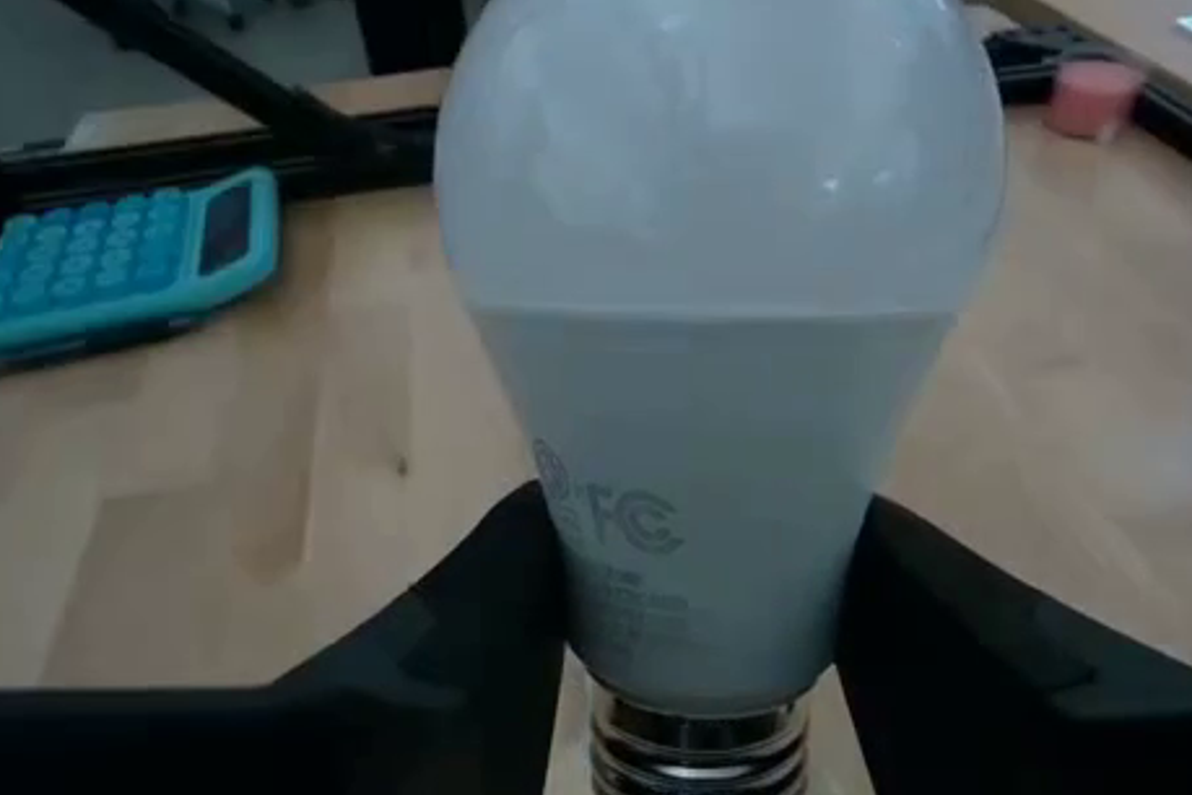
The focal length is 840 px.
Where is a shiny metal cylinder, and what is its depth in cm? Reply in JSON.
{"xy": [694, 775], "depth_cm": 9.1}
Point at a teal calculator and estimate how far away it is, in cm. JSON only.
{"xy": [99, 268], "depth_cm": 42.8}
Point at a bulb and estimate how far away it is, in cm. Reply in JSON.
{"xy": [723, 118], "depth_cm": 6.4}
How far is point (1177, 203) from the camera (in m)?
0.47
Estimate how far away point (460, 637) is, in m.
0.07
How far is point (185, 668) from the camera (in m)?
0.29
